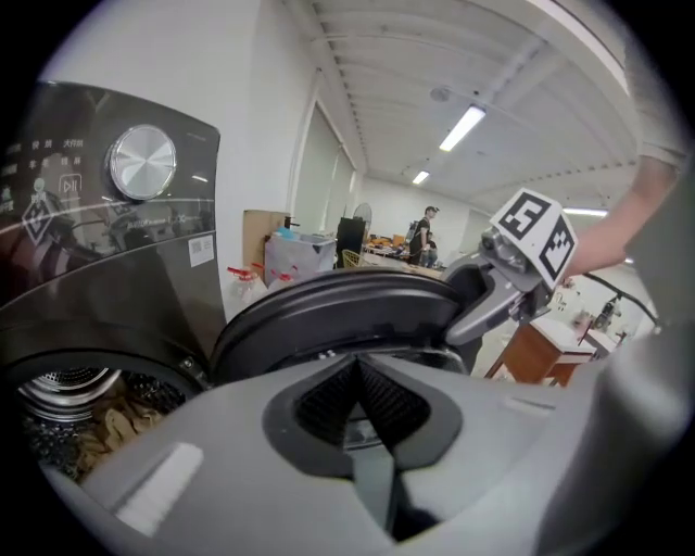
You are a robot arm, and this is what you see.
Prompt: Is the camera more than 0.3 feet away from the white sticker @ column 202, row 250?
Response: yes

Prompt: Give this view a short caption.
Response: Gripper at an open front-loading washer

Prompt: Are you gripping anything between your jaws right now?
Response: No, nothing can be seen held between the jaws.

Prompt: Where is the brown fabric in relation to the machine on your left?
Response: The brown fabric is inside the machine's drum.

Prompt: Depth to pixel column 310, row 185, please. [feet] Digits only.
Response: 6.7

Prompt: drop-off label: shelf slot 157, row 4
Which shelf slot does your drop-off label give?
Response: Slot 157

